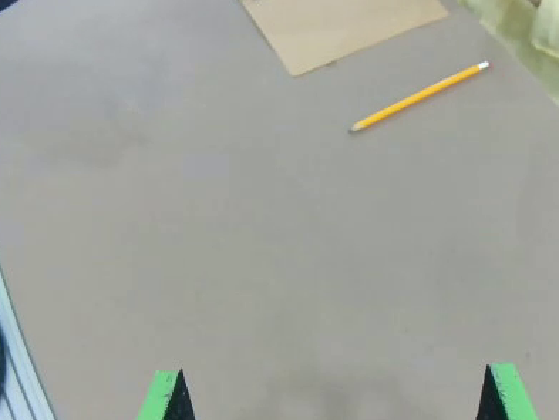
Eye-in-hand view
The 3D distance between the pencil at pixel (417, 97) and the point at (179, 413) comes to 17.8 inches.
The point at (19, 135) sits 21.5 inches from the camera.
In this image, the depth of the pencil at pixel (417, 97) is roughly 20.1 inches.
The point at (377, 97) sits 20.5 inches from the camera.
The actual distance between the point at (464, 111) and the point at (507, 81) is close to 2.8 inches.
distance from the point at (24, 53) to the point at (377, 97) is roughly 17.8 inches
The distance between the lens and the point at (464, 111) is 19.9 inches.
